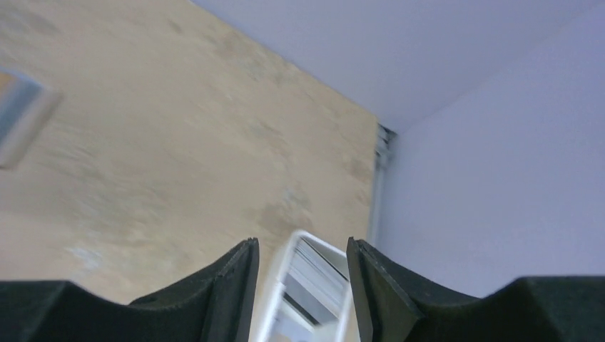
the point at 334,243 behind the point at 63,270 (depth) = 17.5 cm
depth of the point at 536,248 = 33.2 cm
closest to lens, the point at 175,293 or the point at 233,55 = The point at 175,293
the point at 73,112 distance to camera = 35.4 cm
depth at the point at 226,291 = 9.0 cm
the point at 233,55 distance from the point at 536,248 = 49.6 cm
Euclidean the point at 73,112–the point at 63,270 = 17.8 cm
